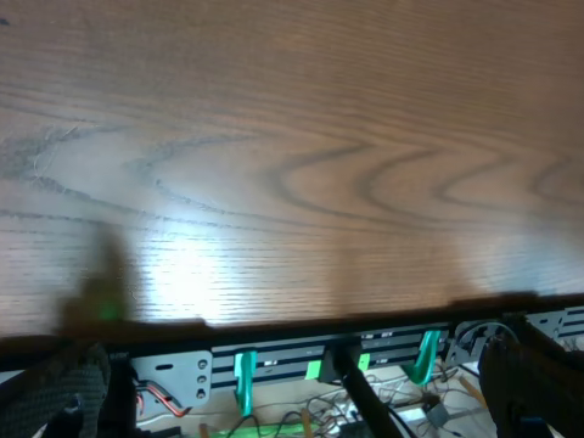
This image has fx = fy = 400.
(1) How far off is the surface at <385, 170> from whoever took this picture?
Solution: Roughly 397 millimeters.
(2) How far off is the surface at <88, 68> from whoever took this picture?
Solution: Roughly 283 millimeters.
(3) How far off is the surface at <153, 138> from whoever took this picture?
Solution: Roughly 315 millimeters.
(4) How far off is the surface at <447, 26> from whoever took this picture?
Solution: Roughly 363 millimeters.
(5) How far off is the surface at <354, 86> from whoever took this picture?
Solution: Roughly 354 millimeters.
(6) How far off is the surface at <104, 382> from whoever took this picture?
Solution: Roughly 100 millimeters.
